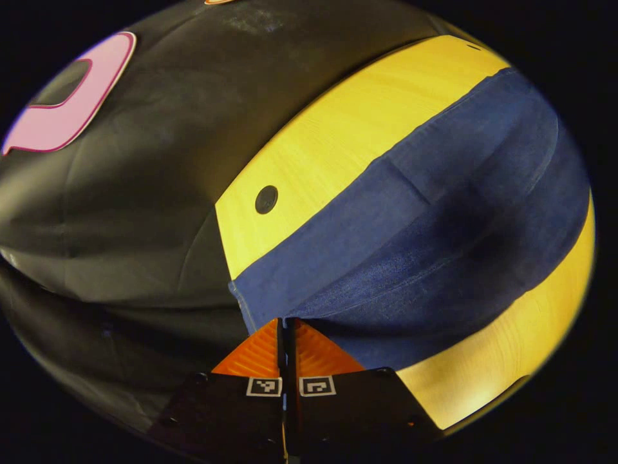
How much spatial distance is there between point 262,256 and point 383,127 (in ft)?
0.956

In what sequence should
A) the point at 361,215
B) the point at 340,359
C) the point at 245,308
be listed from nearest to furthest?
the point at 340,359
the point at 361,215
the point at 245,308

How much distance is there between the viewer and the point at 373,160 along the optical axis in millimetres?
247

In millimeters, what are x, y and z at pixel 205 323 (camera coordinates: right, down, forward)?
(-328, 338, 542)

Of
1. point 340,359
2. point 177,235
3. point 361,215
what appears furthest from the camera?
point 177,235

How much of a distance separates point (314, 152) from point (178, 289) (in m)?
0.579

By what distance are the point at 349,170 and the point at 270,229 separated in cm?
16.4

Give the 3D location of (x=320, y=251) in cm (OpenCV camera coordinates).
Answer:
(1.5, 2.7, 25.6)

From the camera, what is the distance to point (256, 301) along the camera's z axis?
11.68 inches

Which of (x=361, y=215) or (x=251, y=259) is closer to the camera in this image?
(x=361, y=215)

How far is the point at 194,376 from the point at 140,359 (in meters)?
0.541

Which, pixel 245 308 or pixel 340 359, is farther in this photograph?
pixel 245 308

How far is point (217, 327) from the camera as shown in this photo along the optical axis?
0.562m

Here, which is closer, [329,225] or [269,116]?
[329,225]

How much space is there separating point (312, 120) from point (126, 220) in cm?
48.4

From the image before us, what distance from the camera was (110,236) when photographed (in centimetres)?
32.4

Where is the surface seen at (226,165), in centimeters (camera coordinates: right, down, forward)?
(-18.3, -17.2, 41.8)

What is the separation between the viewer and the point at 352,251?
0.230 m

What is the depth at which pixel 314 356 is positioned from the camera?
0.280ft

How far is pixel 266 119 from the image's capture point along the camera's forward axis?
368 mm

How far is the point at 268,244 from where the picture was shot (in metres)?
0.326

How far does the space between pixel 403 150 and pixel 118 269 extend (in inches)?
27.05

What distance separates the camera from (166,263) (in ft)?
1.546
